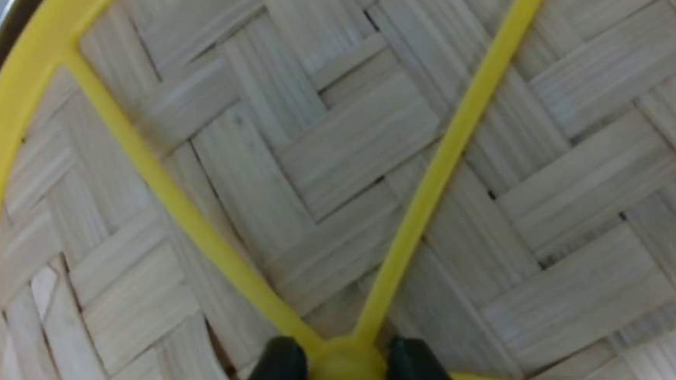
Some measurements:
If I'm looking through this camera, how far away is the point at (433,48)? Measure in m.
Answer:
0.125 meters
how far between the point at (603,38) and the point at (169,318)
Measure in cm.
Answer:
9.3 centimeters
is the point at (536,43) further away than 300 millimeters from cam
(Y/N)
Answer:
N
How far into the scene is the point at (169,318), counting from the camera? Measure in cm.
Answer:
13.4 centimeters
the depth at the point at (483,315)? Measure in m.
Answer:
0.119 meters
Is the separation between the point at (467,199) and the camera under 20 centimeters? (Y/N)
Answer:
Y
